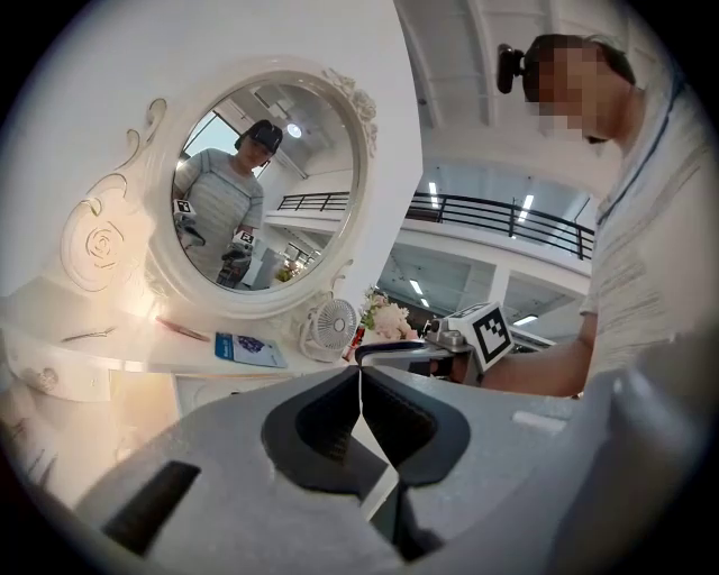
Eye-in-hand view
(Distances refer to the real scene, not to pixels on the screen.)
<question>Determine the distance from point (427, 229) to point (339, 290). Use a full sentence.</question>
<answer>Taking depth into account, point (427, 229) and point (339, 290) are 270.3 cm apart.</answer>
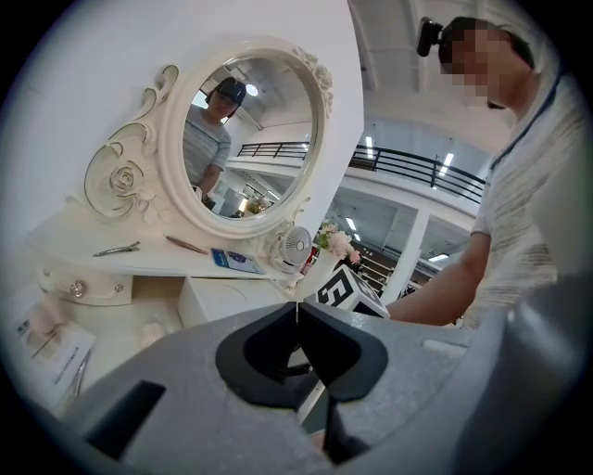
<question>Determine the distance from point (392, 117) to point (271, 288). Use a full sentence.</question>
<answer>Taking depth into account, point (392, 117) and point (271, 288) are 511.4 cm apart.</answer>
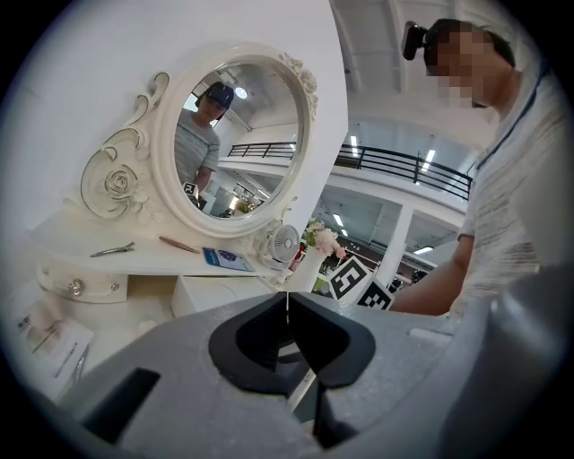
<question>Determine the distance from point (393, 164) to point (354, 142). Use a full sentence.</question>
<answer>Taking depth into account, point (393, 164) and point (354, 142) are 174.2 cm apart.</answer>
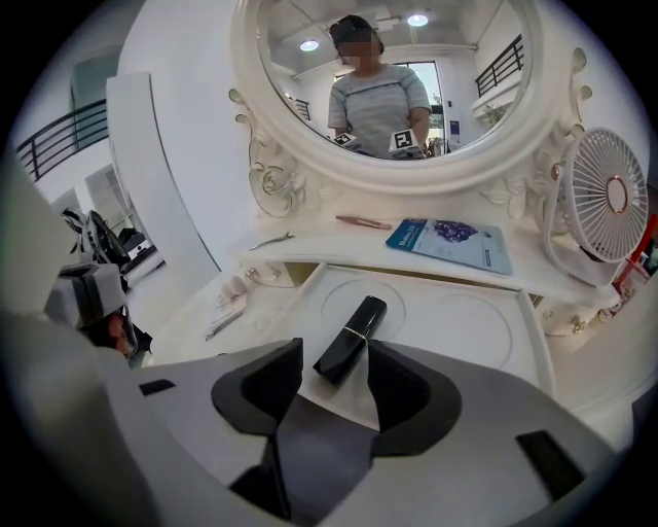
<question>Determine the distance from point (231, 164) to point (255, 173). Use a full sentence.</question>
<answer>Taking depth into account, point (231, 164) and point (255, 173) are 14.5 cm apart.</answer>
